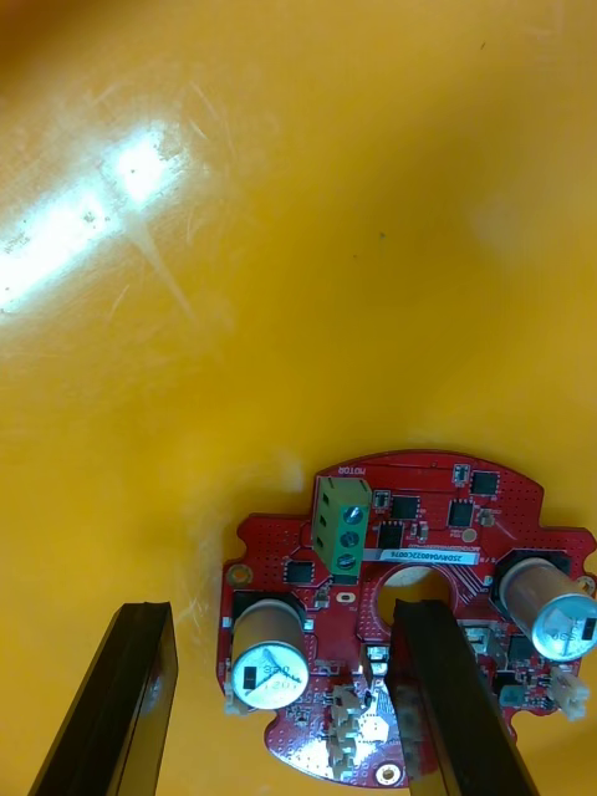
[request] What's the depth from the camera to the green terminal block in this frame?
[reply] 9.6 centimeters.
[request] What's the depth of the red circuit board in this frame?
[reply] 11.6 centimeters.
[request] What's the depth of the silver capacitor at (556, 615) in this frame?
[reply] 10.0 centimeters.
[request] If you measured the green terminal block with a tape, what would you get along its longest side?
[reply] 2.0 centimeters.
